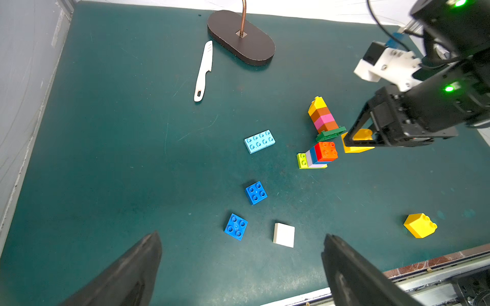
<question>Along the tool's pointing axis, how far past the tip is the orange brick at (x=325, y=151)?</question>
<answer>22.8 cm</answer>
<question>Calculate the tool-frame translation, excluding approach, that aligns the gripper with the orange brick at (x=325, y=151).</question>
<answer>Right: 15.9 cm / down: 6.3 cm</answer>
